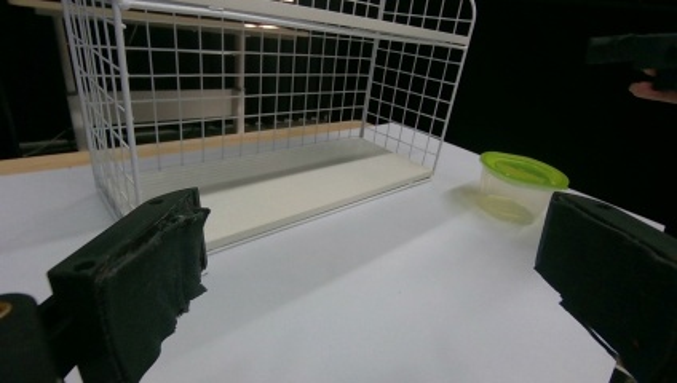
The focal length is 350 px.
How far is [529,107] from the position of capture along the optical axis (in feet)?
2.543

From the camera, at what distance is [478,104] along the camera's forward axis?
33.22 inches

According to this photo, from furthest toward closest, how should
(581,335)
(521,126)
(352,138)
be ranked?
(521,126)
(352,138)
(581,335)

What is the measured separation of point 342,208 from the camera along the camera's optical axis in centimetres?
40.3

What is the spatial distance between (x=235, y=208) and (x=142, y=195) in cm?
9.2

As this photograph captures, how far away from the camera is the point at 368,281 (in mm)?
298

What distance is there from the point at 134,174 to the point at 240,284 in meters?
0.111

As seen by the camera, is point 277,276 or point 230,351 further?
point 277,276

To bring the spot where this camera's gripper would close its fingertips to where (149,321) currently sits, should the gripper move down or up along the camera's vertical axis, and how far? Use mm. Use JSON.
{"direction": "down", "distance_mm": 17}

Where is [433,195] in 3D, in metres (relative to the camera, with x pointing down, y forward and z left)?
(0.005, 0.476, -0.130)

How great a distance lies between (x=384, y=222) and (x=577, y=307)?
0.310m

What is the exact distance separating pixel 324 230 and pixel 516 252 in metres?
0.208

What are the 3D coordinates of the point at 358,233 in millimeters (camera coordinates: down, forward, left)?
(44, 363, -21)

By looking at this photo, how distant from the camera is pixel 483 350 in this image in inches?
9.74

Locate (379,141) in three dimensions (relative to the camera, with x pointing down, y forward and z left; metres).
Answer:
(-0.095, 0.654, -0.076)

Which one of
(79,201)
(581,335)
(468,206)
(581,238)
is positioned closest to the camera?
(581,238)

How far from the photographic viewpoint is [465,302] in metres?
0.290

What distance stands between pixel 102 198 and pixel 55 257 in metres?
0.098

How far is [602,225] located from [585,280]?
0.013m

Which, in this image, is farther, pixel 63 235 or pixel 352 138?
pixel 352 138

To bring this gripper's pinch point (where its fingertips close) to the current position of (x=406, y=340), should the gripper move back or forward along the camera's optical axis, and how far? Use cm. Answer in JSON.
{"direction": "forward", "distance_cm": 13.3}

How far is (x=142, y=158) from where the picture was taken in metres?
0.417

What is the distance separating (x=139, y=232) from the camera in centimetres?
6.3

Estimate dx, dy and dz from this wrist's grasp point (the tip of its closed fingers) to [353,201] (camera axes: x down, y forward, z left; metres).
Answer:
(0.004, 0.301, -0.008)

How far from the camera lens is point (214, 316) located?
9.49 inches

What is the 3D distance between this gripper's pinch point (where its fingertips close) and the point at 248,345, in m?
0.159

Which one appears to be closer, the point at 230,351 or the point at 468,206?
the point at 230,351
